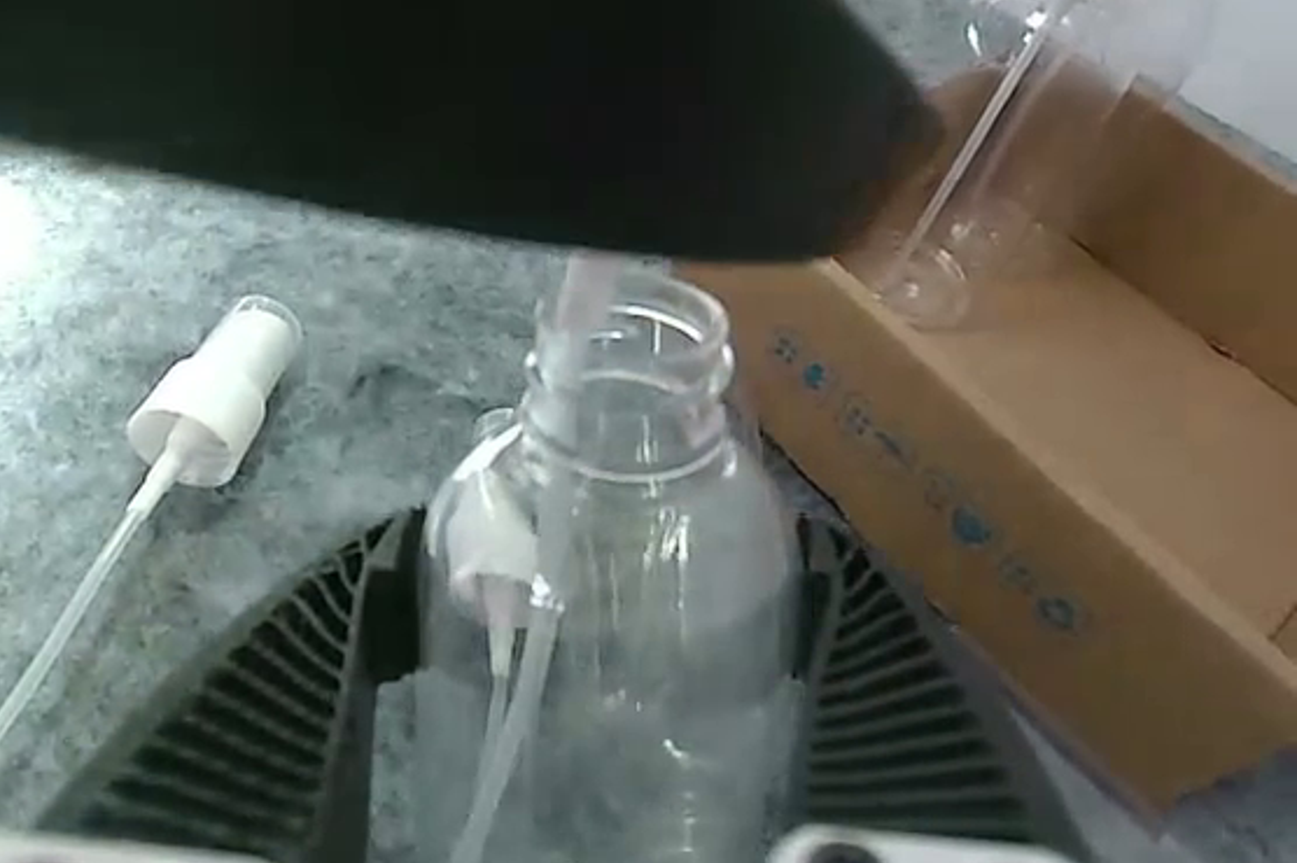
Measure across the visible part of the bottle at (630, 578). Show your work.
Physical size ≈ 4.3 cm
Edges: (423, 578), (796, 578)
Size in pixels = 796 - 423 = 373 px
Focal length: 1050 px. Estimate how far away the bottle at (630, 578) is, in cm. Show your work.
Depth = focal length × physical size / size in pixels = 1050 × 4.3 / 373 = 12.1 cm
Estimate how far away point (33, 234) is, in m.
0.245
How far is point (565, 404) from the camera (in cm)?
12.2
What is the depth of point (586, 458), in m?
0.121
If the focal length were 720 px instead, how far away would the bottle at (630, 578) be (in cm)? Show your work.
Depth = focal length × physical size / size in pixels = 720 × 4.3 / 373 = 8.3 cm
